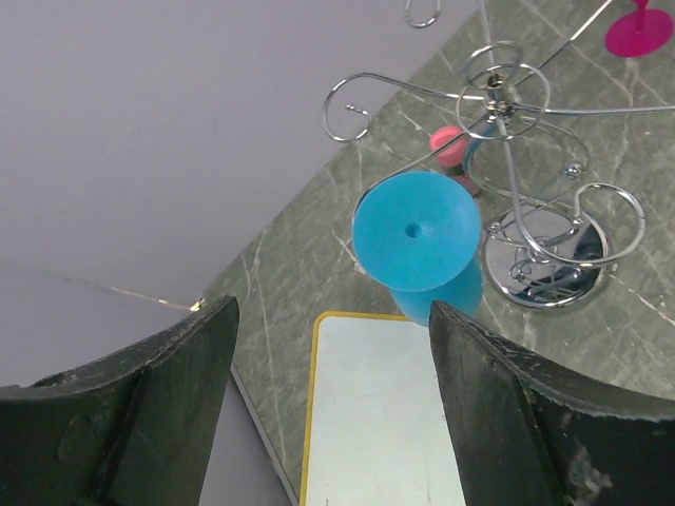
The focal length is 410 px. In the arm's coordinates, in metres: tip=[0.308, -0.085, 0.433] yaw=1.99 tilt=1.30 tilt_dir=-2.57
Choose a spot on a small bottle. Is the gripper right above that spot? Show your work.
Small bottle: pixel (450, 158)
Spot straight below the gripper: (512, 389)
Error right in the image ≈ -0.017 m
Error up in the image ≈ 0.262 m
Image right, in the arm's axes = (cos(yaw), sin(yaw)) = (cos(1.99), sin(1.99)) = (-0.407, 0.913)
Image up, in the arm's axes = (-sin(yaw), cos(yaw)) = (-0.913, -0.407)
Move = error right × image right + error up × image up = -0.017 × (-0.407, 0.913) + 0.262 × (-0.913, -0.407) = (-0.232, -0.122) m
Target = tip + move = (0.308, -0.085) + (-0.232, -0.122) = (0.076, -0.207) m
Length of the move = √((-0.232)² + (-0.122)²) = 0.262 m
Lined up (within 0.02 m)? 0.262 ≥ 0.02, so no
